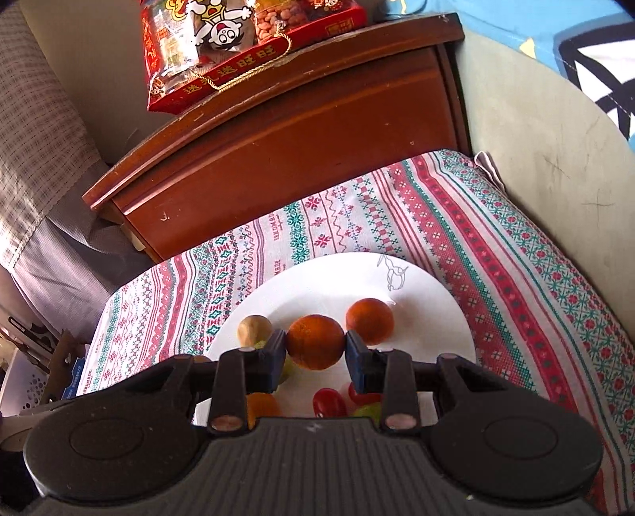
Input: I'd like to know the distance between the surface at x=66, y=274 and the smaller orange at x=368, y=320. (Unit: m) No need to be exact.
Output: 0.62
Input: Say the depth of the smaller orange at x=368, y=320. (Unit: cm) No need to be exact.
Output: 18
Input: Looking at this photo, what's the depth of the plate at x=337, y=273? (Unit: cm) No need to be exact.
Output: 24
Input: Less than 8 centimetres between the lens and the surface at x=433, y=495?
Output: Yep.
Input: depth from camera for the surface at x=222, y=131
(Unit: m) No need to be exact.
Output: 0.27
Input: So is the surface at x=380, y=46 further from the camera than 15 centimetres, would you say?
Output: Yep.
